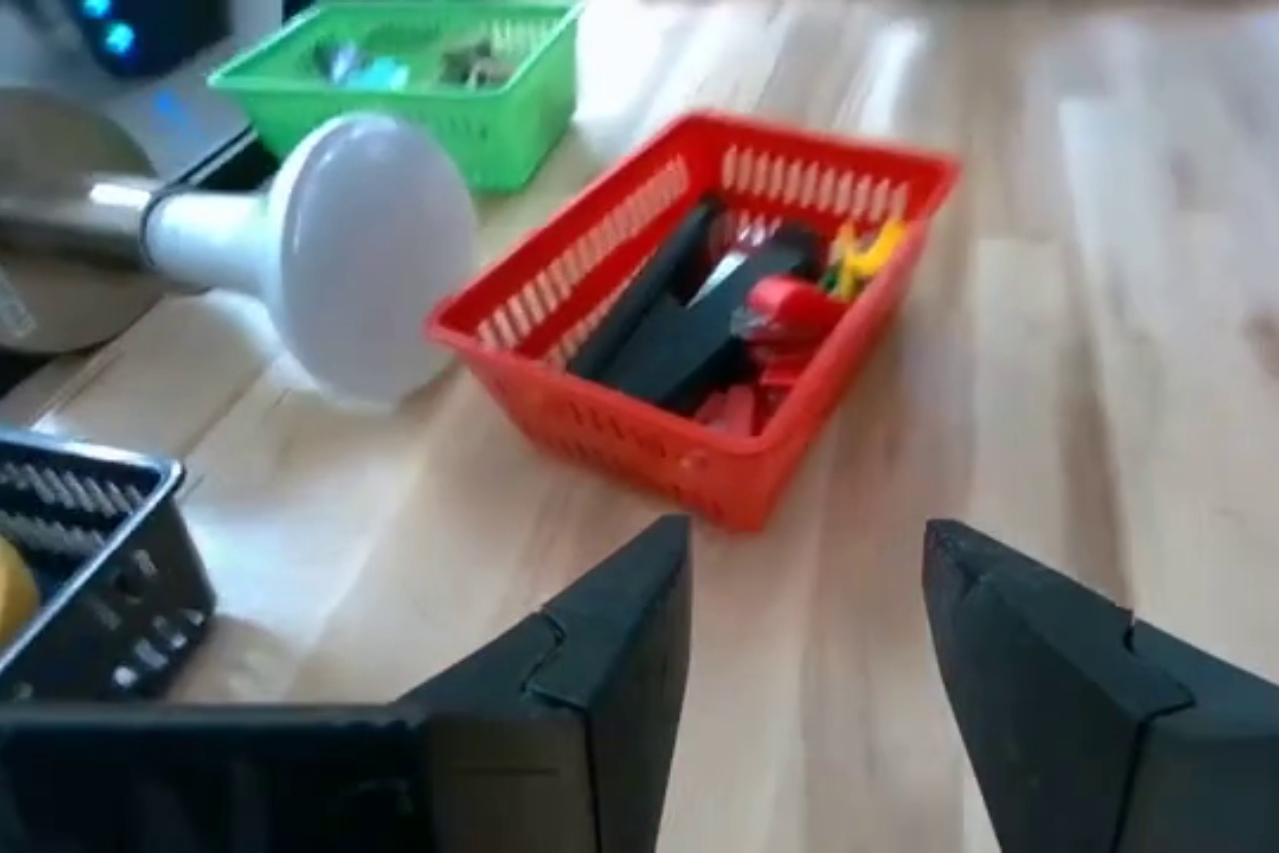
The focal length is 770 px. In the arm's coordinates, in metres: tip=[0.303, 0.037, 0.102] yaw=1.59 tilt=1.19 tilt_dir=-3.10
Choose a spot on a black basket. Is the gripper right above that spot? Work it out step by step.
Black basket: at (76, 498)
Where the gripper would land: (809, 835)
Offset right in the image ≈ -0.195 m
Offset up in the image ≈ 0.072 m
Image right, in the arm's axes = (cos(yaw), sin(yaw)) = (cos(1.59), sin(1.59)) = (-0.019, 1.000)
Image up, in the arm's axes = (-sin(yaw), cos(yaw)) = (-1.000, -0.019)
Move = offset right × image right + offset up × image up = -0.195 × (-0.019, 1.000) + 0.072 × (-1.000, -0.019) = (-0.068, -0.196) m
Target = tip + move = (0.303, 0.037) + (-0.068, -0.196) = (0.235, -0.159) m
Length of the move = √((-0.068)² + (-0.196)²) = 0.207 m
Lined up (within 0.02 m)? 0.207 ≥ 0.02, so no
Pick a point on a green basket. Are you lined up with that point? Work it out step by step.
Green basket: at (496, 126)
Where the gripper would land: (809, 835)
Offset right in the image ≈ -0.128 m
Offset up in the image ≈ 0.290 m
Image right, in the arm's axes = (cos(yaw), sin(yaw)) = (cos(1.59), sin(1.59)) = (-0.019, 1.000)
Image up, in the arm's axes = (-sin(yaw), cos(yaw)) = (-1.000, -0.019)
Move = offset right × image right + offset up × image up = -0.128 × (-0.019, 1.000) + 0.290 × (-1.000, -0.019) = (-0.288, -0.134) m
Target = tip + move = (0.303, 0.037) + (-0.288, -0.134) = (0.015, -0.097) m
Length of the move = √((-0.288)² + (-0.134)²) = 0.318 m
Lined up (within 0.02 m)? 0.318 ≥ 0.02, so no
